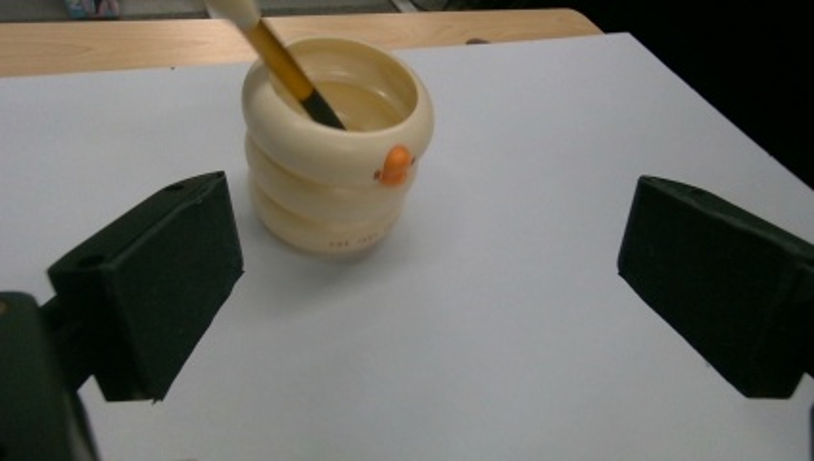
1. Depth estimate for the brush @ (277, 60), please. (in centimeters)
17.4
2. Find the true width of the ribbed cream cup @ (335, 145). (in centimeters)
9.4
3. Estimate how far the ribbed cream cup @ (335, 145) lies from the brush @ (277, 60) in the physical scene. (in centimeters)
4.2
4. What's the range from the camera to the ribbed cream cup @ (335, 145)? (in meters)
0.192
